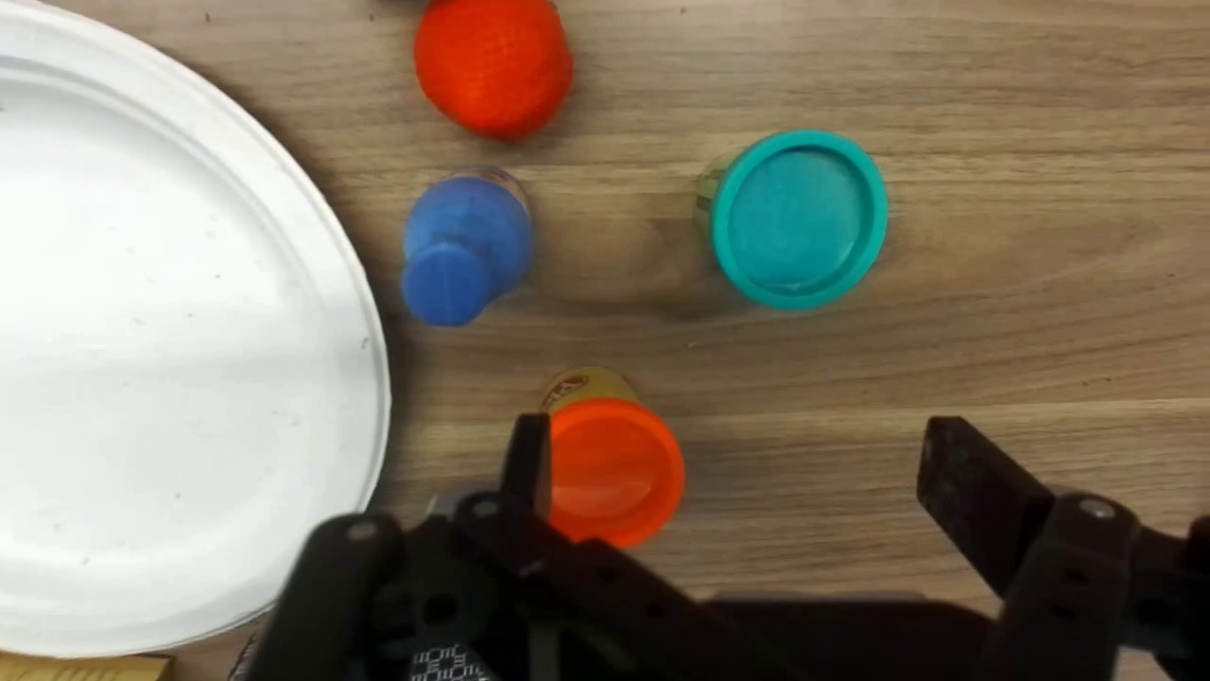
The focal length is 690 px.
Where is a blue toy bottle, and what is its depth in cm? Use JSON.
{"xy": [476, 275], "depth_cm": 13.4}
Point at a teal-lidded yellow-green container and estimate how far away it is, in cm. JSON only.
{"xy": [791, 192], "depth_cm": 19.8}
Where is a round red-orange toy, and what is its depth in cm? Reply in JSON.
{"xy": [493, 55], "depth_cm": 18.4}
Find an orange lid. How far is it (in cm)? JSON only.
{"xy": [615, 452], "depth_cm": 21.1}
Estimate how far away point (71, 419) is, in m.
0.242
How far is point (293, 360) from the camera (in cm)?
24.3
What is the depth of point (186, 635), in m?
0.255
